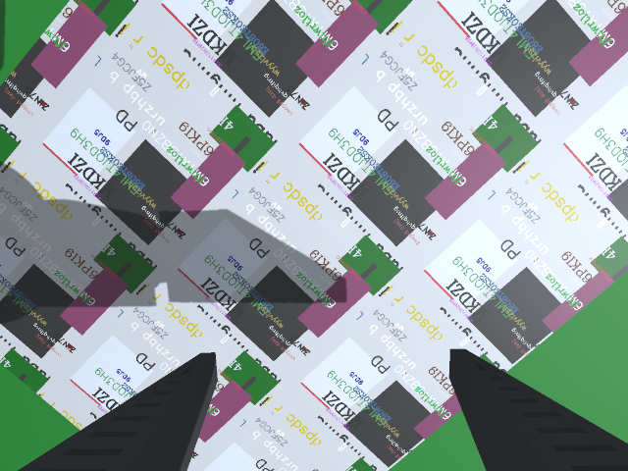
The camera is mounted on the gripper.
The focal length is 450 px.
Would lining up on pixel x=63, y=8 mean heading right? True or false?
False.
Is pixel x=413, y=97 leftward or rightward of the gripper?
Right.
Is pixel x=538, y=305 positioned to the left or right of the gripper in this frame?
Right.
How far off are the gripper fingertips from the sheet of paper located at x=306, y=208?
6.0 cm.
